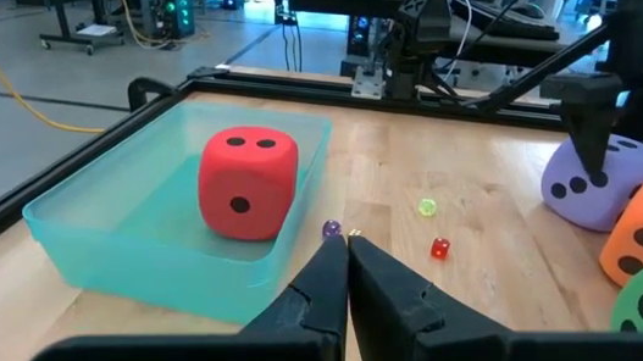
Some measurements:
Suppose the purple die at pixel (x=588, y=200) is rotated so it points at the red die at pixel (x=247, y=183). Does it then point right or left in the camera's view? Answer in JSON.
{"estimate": "left"}
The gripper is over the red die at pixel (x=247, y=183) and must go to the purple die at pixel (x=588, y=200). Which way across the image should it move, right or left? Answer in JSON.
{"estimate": "right"}
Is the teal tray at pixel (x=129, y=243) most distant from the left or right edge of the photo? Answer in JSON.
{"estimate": "right"}
